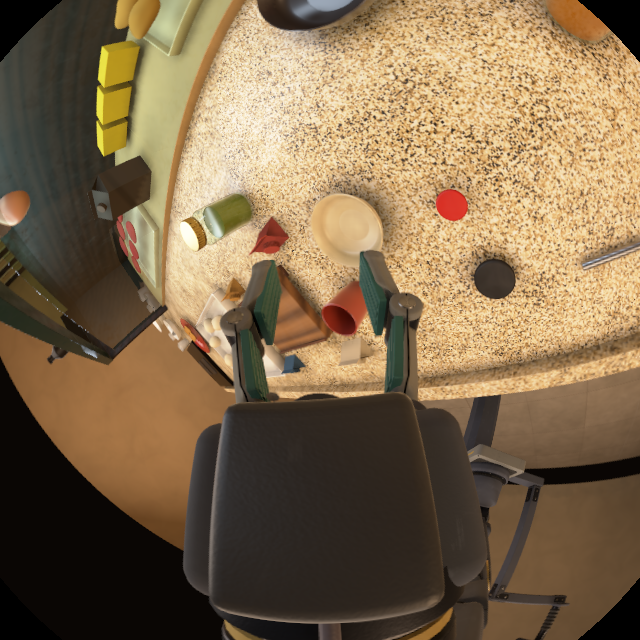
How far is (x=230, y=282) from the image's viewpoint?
651mm

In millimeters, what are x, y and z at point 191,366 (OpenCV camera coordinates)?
(-1431, 518, 2471)

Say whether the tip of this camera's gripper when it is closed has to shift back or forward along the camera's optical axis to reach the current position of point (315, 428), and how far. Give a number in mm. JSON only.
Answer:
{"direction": "back", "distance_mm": 102}

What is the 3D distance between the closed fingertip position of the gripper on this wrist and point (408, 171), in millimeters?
219

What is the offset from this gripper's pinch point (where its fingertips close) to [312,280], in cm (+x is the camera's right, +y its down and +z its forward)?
(-1.4, -5.6, 33.5)

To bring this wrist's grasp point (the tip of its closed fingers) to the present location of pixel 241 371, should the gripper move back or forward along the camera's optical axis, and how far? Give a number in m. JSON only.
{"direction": "back", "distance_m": 0.051}

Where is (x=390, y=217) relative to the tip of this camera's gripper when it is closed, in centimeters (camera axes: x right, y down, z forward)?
(9.4, -11.7, 16.6)

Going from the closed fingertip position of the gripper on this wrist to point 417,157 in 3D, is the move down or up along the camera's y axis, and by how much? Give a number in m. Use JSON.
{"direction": "up", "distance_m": 0.168}

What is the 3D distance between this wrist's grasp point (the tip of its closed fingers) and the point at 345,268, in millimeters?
281

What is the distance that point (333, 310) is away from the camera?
41.3 cm

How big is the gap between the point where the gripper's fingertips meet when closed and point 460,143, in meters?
0.234

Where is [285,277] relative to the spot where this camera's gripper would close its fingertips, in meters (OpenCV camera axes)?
(-0.069, -0.066, 0.352)

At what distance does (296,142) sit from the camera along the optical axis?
0.292 m

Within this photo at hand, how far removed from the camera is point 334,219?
34.2 centimetres

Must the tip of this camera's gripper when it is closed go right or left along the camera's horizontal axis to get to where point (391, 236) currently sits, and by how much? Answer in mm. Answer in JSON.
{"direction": "right", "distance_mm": 99}

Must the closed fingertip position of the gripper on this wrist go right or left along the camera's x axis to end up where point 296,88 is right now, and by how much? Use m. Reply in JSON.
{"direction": "left", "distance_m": 0.031}

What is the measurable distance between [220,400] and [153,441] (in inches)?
36.78

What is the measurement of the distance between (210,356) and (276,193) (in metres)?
1.324

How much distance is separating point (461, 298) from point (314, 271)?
0.852ft

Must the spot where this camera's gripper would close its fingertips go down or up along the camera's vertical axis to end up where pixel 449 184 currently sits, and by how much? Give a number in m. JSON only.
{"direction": "up", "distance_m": 0.136}
